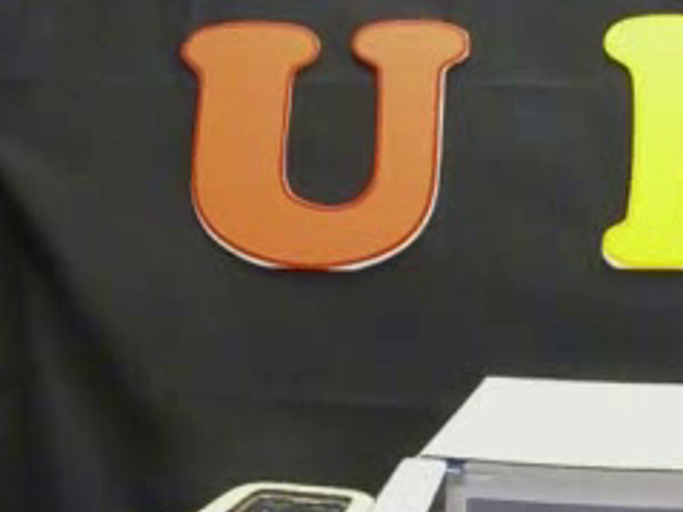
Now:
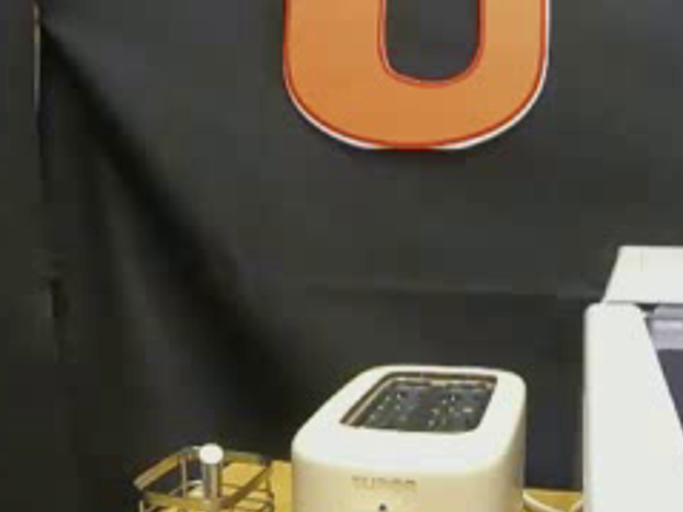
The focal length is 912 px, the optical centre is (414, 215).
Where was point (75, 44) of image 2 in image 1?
[0, 154]
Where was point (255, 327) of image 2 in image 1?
[161, 426]
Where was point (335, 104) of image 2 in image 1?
[238, 224]
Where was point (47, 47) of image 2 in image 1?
out of view
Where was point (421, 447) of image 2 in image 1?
out of view
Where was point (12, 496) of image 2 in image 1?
out of view
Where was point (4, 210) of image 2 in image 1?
out of view
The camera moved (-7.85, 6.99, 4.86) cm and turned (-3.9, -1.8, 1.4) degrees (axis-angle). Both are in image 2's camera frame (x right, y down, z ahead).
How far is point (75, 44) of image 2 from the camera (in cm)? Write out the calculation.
Same point in image 1: (0, 154)
Lens distortion: too large to triangulate
Depth ≈ 90.8 cm
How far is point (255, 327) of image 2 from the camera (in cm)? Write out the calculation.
Same point in image 1: (161, 426)
Lens distortion: too large to triangulate
Depth ≈ 91.1 cm
